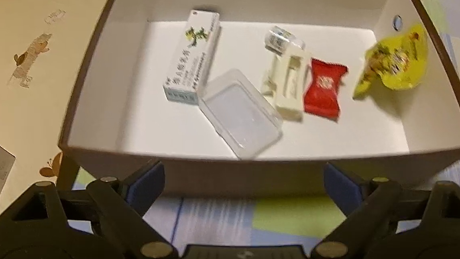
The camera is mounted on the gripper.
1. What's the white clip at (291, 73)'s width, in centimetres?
The white clip at (291, 73): about 3.5 centimetres.
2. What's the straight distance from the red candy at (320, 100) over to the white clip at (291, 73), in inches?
1.8 inches or so.
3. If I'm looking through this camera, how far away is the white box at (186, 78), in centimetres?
Around 32.4 centimetres.
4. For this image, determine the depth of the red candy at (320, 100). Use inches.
Its depth is about 13.0 inches.
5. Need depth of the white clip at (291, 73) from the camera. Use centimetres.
Somewhere near 33.5 centimetres.
